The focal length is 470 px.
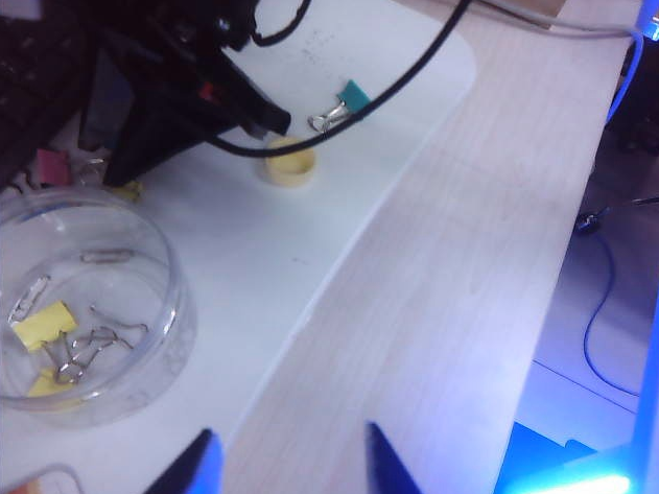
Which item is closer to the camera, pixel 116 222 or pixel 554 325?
pixel 116 222

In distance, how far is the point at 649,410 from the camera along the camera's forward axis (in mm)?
316

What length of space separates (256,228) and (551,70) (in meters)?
0.366

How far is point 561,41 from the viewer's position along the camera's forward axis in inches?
19.74

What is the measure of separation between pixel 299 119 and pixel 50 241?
6.91 inches

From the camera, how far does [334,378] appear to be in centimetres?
32.2

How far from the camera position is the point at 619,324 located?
1317 millimetres

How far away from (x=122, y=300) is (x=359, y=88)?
0.736 feet

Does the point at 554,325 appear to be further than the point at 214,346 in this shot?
Yes

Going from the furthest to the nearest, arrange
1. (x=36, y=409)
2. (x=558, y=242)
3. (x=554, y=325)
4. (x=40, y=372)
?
(x=554, y=325) → (x=558, y=242) → (x=40, y=372) → (x=36, y=409)

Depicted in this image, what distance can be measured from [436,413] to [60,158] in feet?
0.963

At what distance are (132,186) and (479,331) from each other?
0.853 ft

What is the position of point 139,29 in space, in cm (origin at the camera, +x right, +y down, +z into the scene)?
(-8.6, -9.8, 21.8)

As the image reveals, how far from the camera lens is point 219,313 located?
273 mm

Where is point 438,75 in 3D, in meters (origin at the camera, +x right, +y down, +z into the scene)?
(0.086, -0.136, 0.377)

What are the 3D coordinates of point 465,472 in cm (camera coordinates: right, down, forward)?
(8.8, 14.6, 30.6)

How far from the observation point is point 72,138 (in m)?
0.312

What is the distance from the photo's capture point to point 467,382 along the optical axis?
1.090 feet

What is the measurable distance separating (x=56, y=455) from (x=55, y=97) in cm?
21.1

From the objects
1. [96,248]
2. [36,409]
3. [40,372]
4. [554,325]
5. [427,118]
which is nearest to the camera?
[36,409]

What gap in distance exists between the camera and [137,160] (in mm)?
253

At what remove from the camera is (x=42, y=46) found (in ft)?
1.024

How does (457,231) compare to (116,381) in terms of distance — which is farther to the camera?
(457,231)
